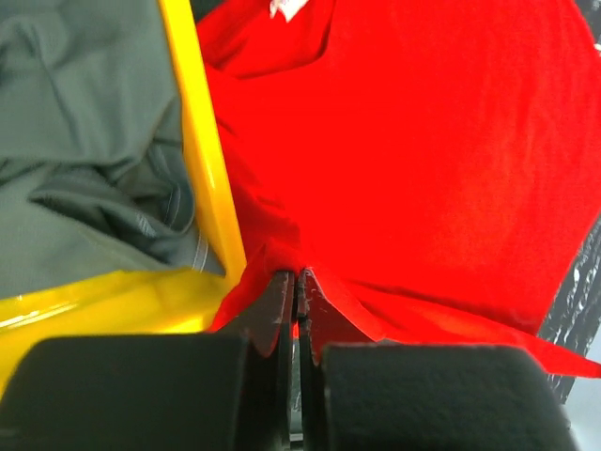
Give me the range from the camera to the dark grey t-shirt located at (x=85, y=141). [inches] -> 7.2 in.
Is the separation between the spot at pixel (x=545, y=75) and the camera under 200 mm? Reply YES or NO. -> NO.
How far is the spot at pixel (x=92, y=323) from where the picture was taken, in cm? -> 20.5 cm.
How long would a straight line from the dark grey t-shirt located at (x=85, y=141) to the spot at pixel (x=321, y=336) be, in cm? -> 16.7 cm.
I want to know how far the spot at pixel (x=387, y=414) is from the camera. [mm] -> 30 mm.
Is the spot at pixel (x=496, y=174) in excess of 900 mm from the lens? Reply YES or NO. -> NO.
